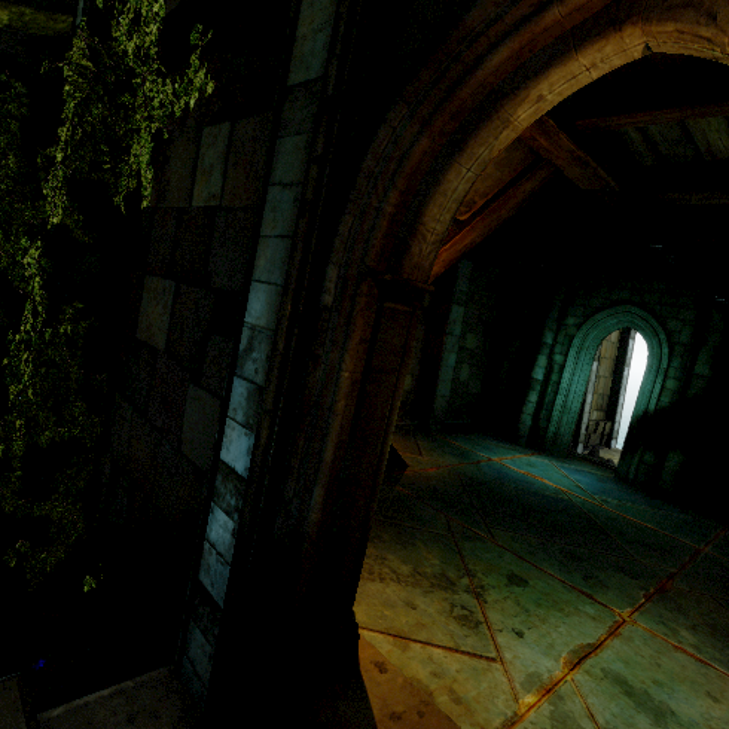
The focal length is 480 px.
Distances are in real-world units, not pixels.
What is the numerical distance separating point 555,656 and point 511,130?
4755mm

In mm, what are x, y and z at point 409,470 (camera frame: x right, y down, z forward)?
(877, 2092, 9364)

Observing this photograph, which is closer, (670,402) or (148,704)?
(148,704)

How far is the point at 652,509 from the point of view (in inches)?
408

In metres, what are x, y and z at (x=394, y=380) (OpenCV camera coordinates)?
(0.20, 0.11, 3.22)

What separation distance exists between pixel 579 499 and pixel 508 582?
485 centimetres

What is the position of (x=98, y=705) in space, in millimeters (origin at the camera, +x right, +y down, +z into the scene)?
(-1880, 2413, 3288)

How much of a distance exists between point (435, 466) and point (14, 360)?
24.7 feet

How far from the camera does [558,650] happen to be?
4.80m

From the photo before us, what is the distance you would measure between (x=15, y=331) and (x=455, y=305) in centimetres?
995

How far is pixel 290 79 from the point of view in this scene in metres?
3.13

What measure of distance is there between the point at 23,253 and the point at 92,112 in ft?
6.59

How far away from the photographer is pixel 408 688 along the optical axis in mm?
3040

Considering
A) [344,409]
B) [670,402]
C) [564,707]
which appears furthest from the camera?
[670,402]

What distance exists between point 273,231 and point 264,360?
866 millimetres

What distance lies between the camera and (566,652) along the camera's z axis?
15.8ft

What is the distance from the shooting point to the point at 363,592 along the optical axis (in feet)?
16.5

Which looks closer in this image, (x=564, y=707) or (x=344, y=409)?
(x=344, y=409)

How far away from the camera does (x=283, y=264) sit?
10.0ft

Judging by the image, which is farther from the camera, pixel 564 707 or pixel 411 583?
pixel 411 583

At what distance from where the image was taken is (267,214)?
3229 millimetres

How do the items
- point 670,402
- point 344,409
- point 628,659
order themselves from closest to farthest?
point 344,409
point 628,659
point 670,402

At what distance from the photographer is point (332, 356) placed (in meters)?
2.93
